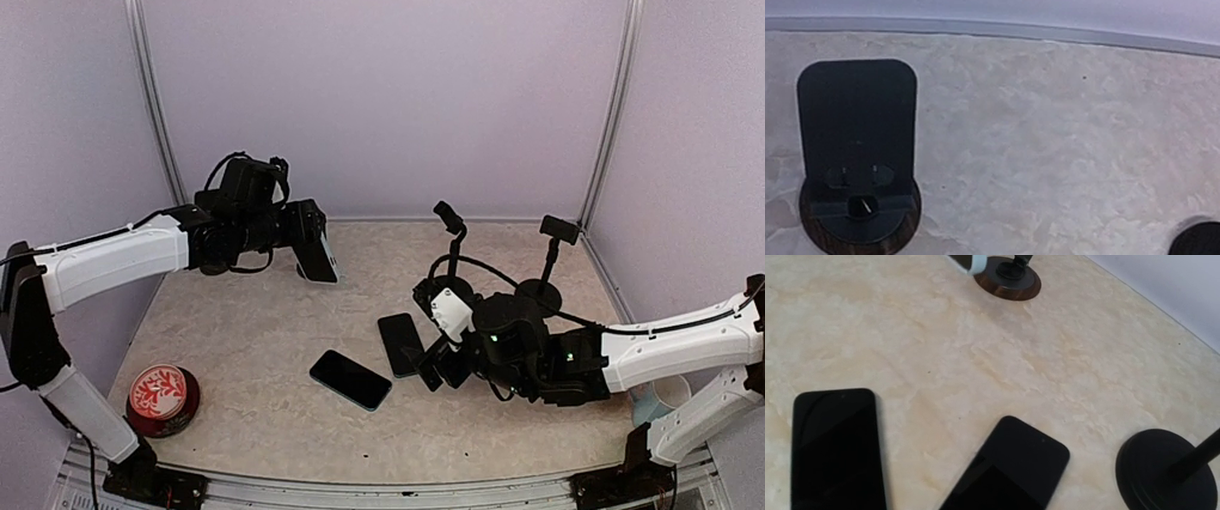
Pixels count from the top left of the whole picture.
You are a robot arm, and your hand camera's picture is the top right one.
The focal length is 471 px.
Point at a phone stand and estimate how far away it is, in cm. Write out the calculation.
Pixel: (858, 155)
Opposite edges: (803, 162), (913, 159)
Apparent size = sqrt((913 - 803)^2 + (162 - 159)^2) = 110 px
True size: about 6.8 cm
Depth = focal length * true size / apparent size = 471 * 6.8 / 110 = 29.1 cm
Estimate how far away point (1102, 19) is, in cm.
54.7
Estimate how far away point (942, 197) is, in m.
0.368
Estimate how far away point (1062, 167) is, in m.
0.416
